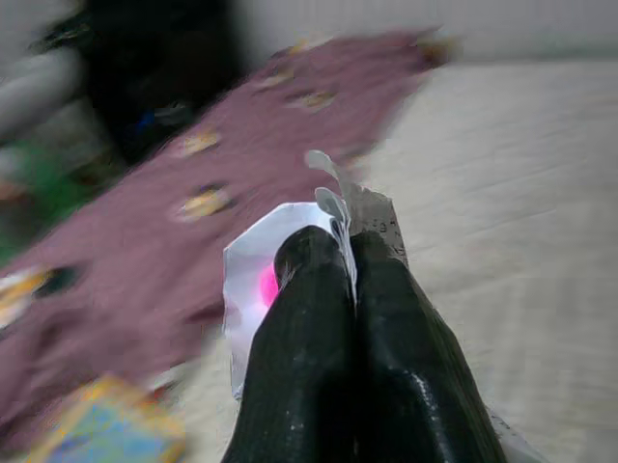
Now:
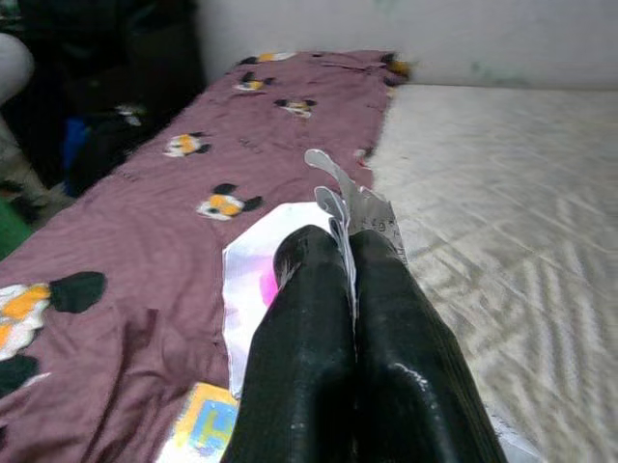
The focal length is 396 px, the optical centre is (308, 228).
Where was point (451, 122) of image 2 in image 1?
[469, 110]
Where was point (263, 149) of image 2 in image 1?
[258, 148]
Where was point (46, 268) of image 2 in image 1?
[50, 259]
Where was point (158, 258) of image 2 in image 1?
[128, 256]
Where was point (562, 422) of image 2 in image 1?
out of view
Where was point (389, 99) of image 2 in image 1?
[411, 86]
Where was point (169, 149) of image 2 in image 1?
[182, 149]
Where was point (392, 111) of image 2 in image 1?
[409, 100]
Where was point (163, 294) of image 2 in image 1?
[114, 291]
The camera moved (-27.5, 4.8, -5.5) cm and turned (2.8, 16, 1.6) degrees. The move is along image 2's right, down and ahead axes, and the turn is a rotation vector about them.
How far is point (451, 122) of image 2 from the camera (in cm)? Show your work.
Match in image 1: (469, 110)
Lens distortion: small
Without the rotation = (469, 110) rotated by (-2.8, -16, -1.6) degrees = (347, 135)
Shift in x = 347 - 451 = -104 px
Pixels from centre = 347 - 308 = 39 px
Depth = (focal length · move right - pixels from centre · move ahead) / shift = (396 · (-27.5) - 39 · (-5.5)) / (-104) = (-10890 - (-214.5)) / (-104) = -10675.5 / (-104) = 102.6 cm
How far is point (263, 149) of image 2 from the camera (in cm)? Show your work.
Match in image 1: (258, 148)
Lens distortion: small
Without the rotation = (258, 148) rotated by (-2.8, -16, -1.6) degrees = (137, 166)
Shift in x = 137 - 263 = -126 px
Pixels from centre = 137 - 308 = -171 px
Depth = (focal length · move right - pixels from centre · move ahead) / shift = (396 · (-27.5) - (-171) · (-5.5)) / (-126) = (-10890 - 940.5) / (-126) = -11830.5 / (-126) = 93.9 cm
